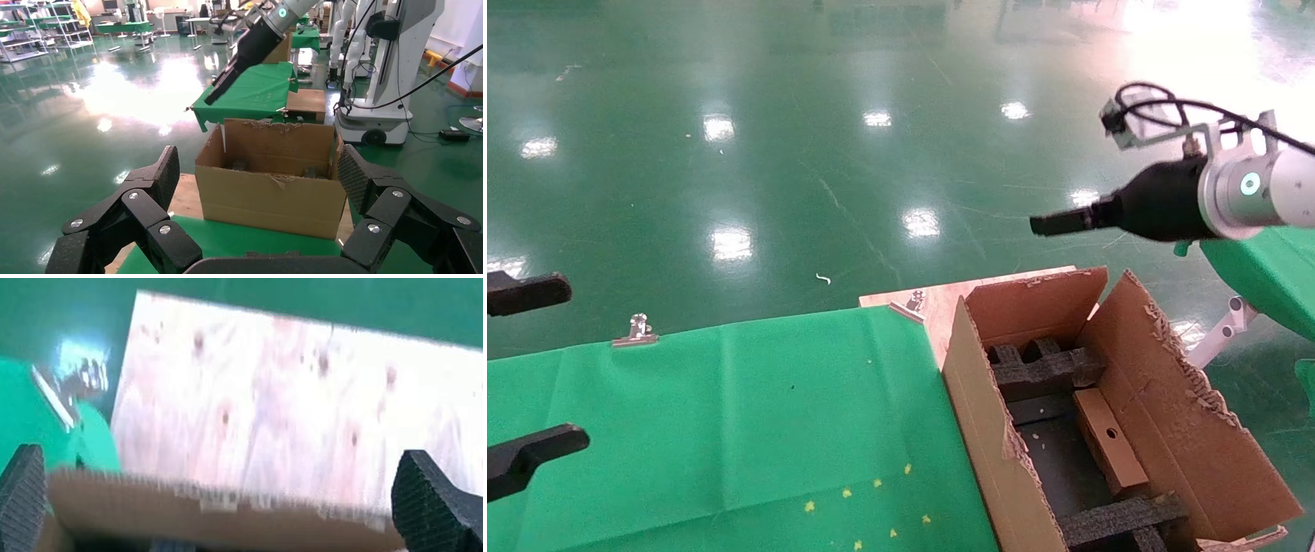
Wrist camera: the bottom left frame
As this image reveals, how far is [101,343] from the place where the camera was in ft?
1.84

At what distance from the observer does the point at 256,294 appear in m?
0.60

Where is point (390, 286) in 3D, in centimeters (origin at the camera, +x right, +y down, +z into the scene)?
(16.2, -14.1, 62.9)

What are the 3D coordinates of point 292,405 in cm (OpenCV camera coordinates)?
(5.0, -1.0, 56.8)

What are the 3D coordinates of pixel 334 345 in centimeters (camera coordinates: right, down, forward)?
(9.7, -7.3, 59.6)

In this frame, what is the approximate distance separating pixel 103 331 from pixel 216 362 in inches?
4.76

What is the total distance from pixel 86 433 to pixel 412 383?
34.2 cm

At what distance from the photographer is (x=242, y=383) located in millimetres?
566

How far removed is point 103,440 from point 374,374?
288 millimetres

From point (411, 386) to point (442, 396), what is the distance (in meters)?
0.04

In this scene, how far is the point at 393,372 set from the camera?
1.965ft

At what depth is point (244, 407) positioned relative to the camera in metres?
0.56

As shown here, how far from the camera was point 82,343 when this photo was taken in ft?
1.83

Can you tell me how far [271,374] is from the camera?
1.884ft

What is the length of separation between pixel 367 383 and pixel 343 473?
101 millimetres

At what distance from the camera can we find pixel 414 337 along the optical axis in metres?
0.62

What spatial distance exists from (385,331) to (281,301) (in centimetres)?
11.7

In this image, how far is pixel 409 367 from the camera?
604 millimetres
